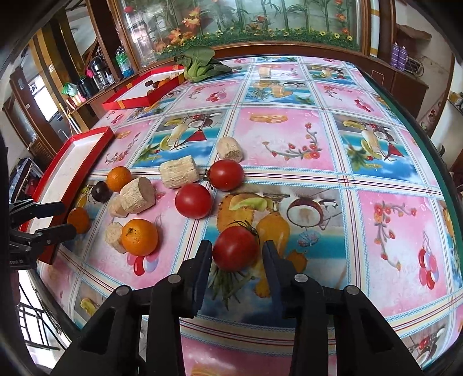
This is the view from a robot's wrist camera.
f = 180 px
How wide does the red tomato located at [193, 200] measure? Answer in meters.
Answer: 0.033
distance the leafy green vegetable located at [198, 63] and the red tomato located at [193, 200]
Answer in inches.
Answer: 15.7
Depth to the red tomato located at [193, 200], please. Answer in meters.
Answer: 0.144
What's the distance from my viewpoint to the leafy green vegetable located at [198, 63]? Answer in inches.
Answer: 13.5
